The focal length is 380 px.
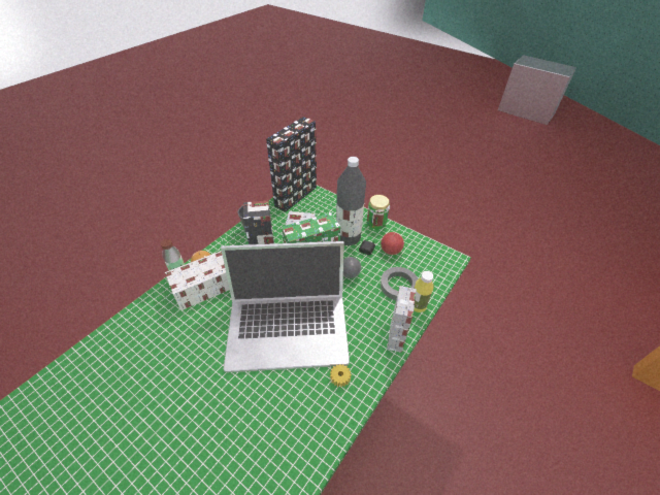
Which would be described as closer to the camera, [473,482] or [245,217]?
[245,217]

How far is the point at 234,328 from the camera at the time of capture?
1034mm

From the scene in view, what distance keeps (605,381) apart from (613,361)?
5.32 inches

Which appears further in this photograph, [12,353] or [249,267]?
[12,353]

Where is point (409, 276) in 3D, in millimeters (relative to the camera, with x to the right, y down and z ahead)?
(245, 90, 1155)

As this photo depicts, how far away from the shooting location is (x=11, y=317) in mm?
2028

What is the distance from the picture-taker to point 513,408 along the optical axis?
5.664ft

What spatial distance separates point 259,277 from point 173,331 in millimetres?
277

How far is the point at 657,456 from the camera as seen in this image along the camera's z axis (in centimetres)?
159.8

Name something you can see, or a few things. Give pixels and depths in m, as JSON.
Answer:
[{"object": "box", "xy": [401, 319], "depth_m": 0.896}, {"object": "laptop", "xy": [286, 306], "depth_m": 1.084}, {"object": "ball", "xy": [351, 267], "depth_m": 1.129}]

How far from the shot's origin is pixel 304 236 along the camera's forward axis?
3.298ft

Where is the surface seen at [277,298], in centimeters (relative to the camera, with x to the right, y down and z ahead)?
(-15.2, 14.9, 110.0)

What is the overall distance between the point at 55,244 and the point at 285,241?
6.940ft

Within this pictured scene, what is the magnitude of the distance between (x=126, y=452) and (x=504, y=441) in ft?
4.917

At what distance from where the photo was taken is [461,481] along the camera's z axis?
60.06 inches

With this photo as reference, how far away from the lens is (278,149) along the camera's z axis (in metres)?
1.193

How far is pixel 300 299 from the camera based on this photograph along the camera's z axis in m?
1.104

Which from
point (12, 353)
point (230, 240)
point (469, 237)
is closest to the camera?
point (230, 240)
